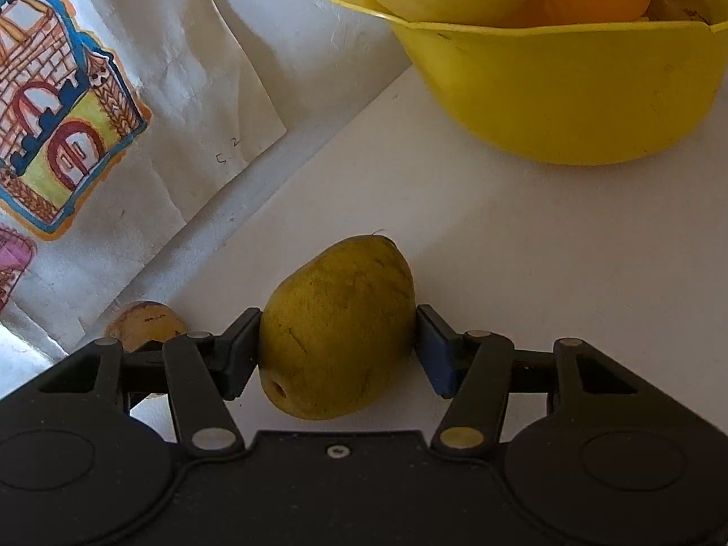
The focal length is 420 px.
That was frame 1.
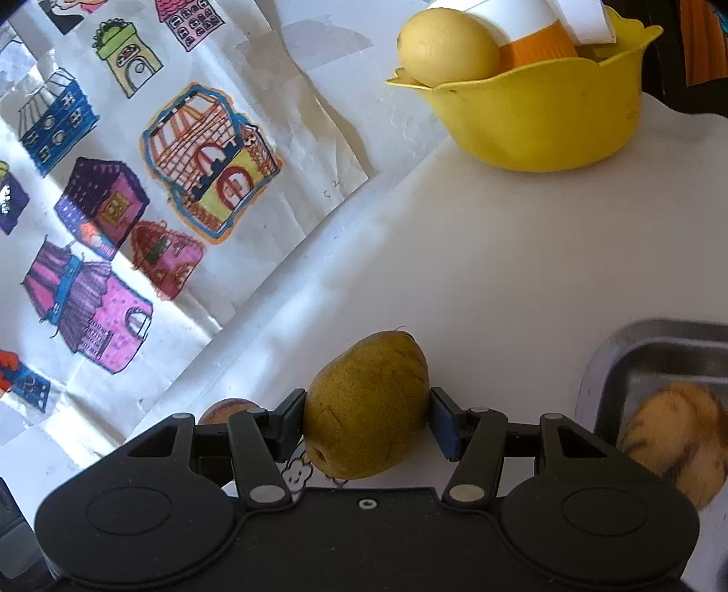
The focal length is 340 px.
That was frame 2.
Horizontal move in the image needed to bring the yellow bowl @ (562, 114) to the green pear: left.
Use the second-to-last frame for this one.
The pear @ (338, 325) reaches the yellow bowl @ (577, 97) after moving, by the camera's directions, 0.08 m to the right, 0.07 m up and 0.01 m forward.
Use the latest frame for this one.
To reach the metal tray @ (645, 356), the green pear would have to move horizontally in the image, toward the right.
